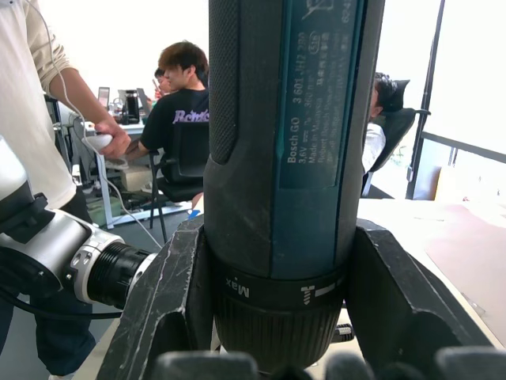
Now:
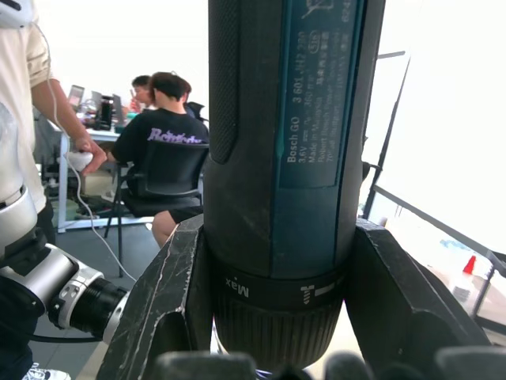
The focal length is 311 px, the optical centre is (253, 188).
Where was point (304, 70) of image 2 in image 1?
on the gripper
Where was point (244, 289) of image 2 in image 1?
on the gripper
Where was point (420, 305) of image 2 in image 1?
on the gripper
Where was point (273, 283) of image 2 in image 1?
on the gripper
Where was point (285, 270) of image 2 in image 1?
on the gripper
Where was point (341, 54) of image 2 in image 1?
on the gripper
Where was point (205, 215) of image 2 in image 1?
on the gripper
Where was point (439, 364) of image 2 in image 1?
on the gripper
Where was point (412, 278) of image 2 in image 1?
on the gripper
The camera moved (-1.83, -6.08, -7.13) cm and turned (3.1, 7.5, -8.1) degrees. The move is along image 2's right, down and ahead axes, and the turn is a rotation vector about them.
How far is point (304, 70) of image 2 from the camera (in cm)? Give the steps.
In image 1: it moves with the camera, so can't triangulate
Estimated depth ≈ 5.7 cm
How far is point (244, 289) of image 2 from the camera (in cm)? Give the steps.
In image 1: it moves with the camera, so can't triangulate
Estimated depth ≈ 7.3 cm
